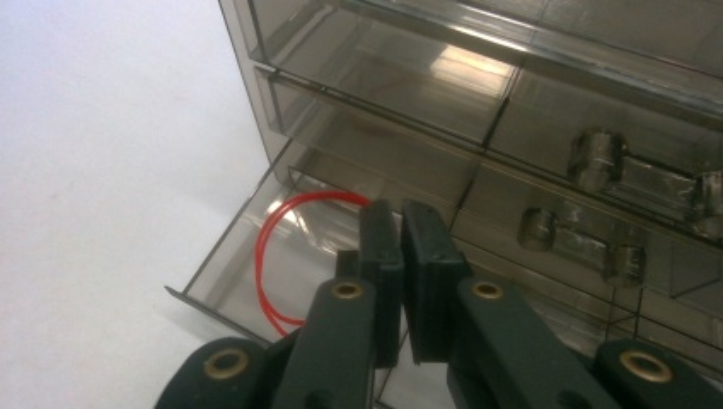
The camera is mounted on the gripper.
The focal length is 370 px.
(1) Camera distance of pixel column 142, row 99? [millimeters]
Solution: Approximately 204 mm.
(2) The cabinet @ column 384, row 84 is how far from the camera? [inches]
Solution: Somewhere near 4.0 in.
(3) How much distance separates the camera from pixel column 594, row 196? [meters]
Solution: Roughly 0.097 m.
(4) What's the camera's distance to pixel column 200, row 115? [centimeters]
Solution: Approximately 20.0 cm.
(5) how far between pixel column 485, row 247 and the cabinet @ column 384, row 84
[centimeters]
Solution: It comes to 8.7 cm.
